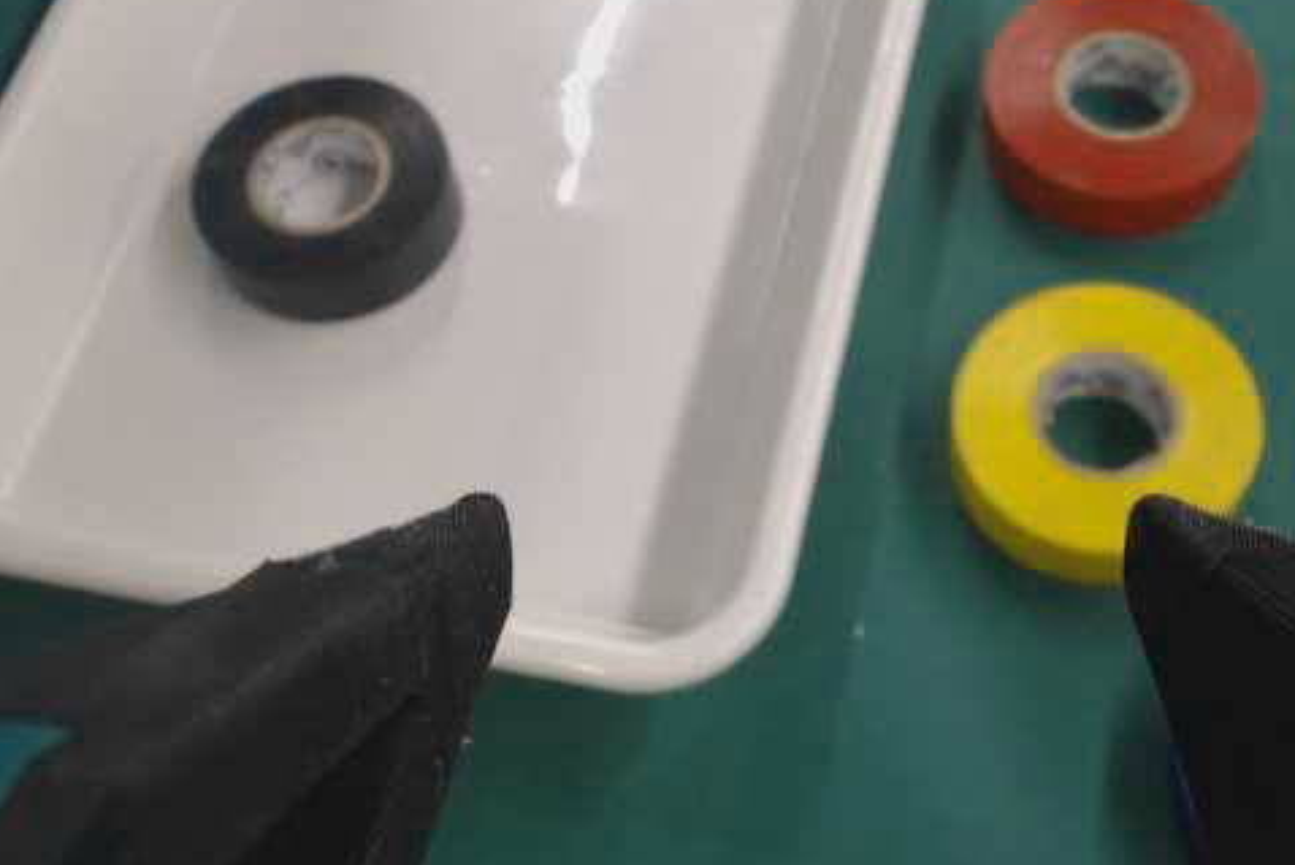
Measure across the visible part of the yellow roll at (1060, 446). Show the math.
True size ≈ 7.8 cm
Edges: (965, 506), (1229, 341)
Apparent size = √((1229 - 965)² + (506 - 341)²) = 311 px
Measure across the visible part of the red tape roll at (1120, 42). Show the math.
True size ≈ 7.2 cm
Edges: (987, 108), (1261, 108)
Apparent size = 1261 - 987 = 274 px
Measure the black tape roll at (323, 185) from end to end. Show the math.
True size ≈ 6.3 cm
Edges: (208, 239), (447, 159)
Apparent size = √((447 - 208)² + (239 - 159)²) = 252 px
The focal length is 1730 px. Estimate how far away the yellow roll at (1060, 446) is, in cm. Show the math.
Depth = focal length · true size / apparent size = 1730 · 7.8 / 311 = 43.4 cm
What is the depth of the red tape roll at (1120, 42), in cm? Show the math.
Depth = focal length · true size / apparent size = 1730 · 7.2 / 274 = 45.5 cm
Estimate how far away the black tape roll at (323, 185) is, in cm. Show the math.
Depth = focal length · true size / apparent size = 1730 · 6.3 / 252 = 43.2 cm
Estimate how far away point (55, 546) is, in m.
0.377
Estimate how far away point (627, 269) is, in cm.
45.7
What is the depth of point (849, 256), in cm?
41.3
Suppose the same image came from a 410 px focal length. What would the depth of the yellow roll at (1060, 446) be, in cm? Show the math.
Depth = focal length · true size / apparent size = 410 · 7.8 / 311 = 10.3 cm
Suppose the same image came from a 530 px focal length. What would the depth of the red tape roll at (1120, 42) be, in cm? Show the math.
Depth = focal length · true size / apparent size = 530 · 7.2 / 274 = 13.9 cm
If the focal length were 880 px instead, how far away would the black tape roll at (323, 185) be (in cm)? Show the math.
Depth = focal length · true size / apparent size = 880 · 6.3 / 252 = 22.0 cm
